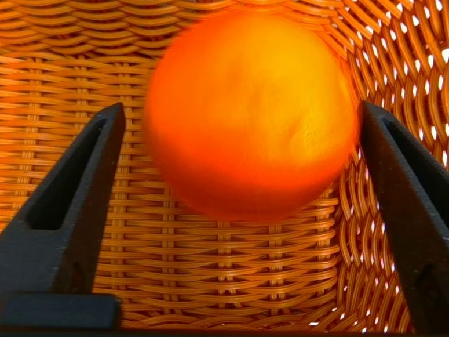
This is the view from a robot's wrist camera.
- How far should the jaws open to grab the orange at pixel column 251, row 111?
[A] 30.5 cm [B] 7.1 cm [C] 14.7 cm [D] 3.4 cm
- B
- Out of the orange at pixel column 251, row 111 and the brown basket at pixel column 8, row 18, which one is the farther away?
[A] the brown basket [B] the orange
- A
